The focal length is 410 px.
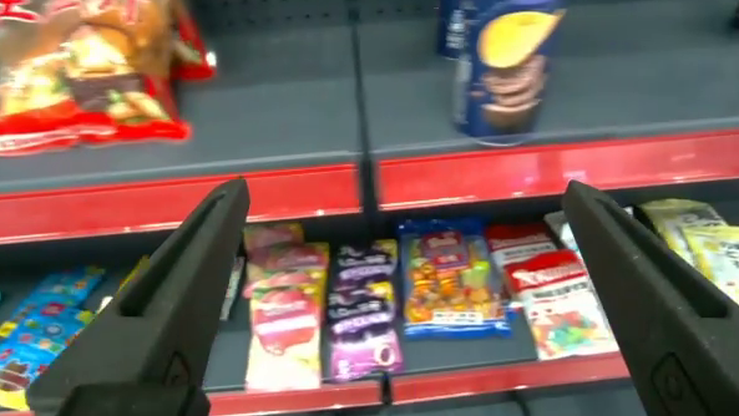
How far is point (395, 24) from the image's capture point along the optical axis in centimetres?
53.4

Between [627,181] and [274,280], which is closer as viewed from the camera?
[627,181]

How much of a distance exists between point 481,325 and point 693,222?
1.602ft

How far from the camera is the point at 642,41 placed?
43.8 cm

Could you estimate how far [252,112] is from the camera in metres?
0.397

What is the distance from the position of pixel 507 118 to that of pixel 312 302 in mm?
479

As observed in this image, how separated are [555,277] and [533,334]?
0.340 feet

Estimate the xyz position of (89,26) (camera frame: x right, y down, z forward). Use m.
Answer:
(-0.242, -0.156, 0.355)

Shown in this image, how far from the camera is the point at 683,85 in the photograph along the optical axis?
363mm

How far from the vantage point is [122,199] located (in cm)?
33.4

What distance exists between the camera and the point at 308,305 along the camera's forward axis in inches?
26.53

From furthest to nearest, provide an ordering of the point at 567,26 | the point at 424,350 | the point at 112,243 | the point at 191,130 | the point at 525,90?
the point at 112,243
the point at 424,350
the point at 567,26
the point at 191,130
the point at 525,90

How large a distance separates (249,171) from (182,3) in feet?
0.833

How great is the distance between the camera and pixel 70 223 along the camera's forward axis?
34.2 centimetres

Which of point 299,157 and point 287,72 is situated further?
point 287,72

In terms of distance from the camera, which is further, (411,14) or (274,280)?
(274,280)

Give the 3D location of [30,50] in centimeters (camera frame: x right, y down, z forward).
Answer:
(-29.9, -13.9, 36.6)

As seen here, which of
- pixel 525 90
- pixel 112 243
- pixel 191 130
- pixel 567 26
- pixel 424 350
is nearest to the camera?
pixel 525 90

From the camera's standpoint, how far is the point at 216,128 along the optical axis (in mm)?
380

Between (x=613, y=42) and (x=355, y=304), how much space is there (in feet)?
1.701

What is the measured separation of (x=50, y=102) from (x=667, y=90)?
542 millimetres

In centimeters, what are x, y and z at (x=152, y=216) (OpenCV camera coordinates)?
(-17.9, 0.7, 33.9)

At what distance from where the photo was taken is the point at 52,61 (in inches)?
13.97
